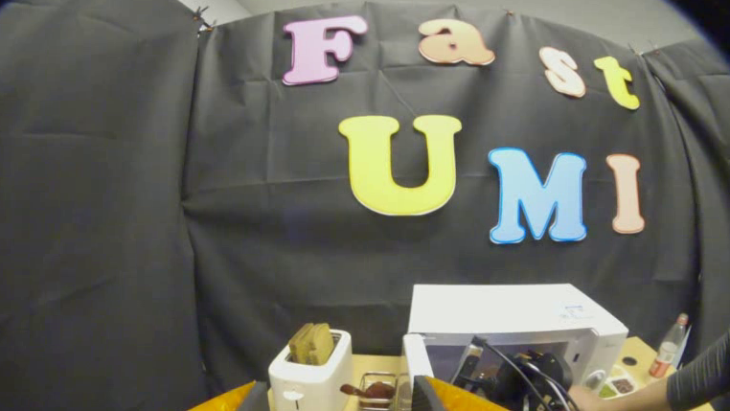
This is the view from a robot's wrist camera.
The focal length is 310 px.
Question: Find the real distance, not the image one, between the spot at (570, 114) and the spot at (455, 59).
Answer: 43.9 cm

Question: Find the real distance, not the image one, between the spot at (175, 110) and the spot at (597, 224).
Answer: 138.4 cm

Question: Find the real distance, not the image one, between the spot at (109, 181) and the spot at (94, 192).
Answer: 5.5 cm

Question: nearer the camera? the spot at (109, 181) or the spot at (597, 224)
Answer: The spot at (109, 181) is in front.

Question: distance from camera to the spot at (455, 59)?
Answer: It's about 88.7 cm away.

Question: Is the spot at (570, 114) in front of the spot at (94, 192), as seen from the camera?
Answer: no

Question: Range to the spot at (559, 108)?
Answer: Approximately 84.7 cm.

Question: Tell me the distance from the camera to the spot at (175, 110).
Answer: About 75.8 cm from the camera.

